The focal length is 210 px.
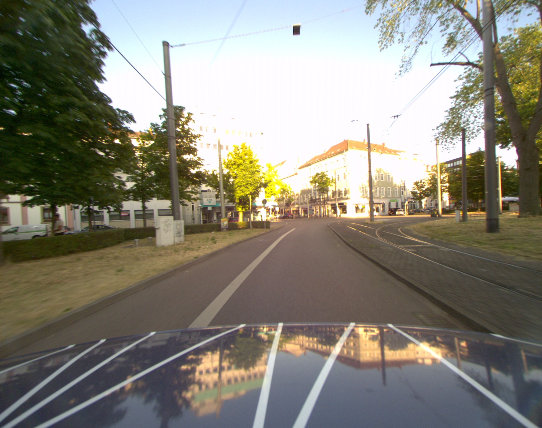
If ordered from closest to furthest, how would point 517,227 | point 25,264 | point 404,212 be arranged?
point 25,264, point 517,227, point 404,212

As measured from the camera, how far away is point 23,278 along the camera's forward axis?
566 cm

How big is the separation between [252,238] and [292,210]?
216 ft

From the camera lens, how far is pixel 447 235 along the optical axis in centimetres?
1000

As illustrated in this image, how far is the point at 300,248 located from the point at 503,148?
35.7 meters

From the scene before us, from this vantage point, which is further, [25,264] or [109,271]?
[25,264]

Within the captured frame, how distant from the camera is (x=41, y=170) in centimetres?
784

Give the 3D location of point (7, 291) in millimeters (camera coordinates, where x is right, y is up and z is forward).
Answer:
(-5700, -1680, 4893)

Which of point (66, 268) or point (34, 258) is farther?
point (34, 258)

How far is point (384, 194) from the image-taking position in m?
58.0

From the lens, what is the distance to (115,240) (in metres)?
11.8

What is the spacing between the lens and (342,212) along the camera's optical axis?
2211 inches

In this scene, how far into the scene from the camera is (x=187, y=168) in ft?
48.8

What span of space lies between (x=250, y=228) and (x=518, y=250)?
1694cm

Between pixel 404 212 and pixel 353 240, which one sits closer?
pixel 353 240

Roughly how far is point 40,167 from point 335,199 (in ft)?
185

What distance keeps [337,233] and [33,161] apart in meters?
14.8

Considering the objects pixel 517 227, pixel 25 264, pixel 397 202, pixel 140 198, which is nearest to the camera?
pixel 25 264

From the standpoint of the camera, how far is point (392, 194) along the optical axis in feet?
195

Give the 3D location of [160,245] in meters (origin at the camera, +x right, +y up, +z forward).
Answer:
(-5.04, -1.45, 9.96)

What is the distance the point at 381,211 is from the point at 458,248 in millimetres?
54578

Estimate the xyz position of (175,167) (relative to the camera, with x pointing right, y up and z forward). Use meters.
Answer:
(-5.24, 2.56, 12.10)

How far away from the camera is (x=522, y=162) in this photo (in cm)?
1066
